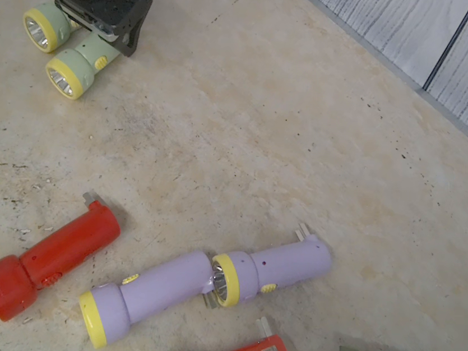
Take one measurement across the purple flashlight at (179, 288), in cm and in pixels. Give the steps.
True size ≈ 23.4 cm
Edges: (84, 319), (323, 243)
Size in the image = √((323 − 84)² + (319 − 243)²) = 251 px
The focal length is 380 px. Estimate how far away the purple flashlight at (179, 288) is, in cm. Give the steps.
Distance from the camera = focal length × true size ÷ size in the image = 380 × 23.4 ÷ 251 = 35.4 cm
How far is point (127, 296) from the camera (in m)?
0.324
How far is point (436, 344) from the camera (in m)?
0.390
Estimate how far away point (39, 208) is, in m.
0.371
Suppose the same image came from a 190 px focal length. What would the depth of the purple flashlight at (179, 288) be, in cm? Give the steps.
Distance from the camera = focal length × true size ÷ size in the image = 190 × 23.4 ÷ 251 = 17.7 cm
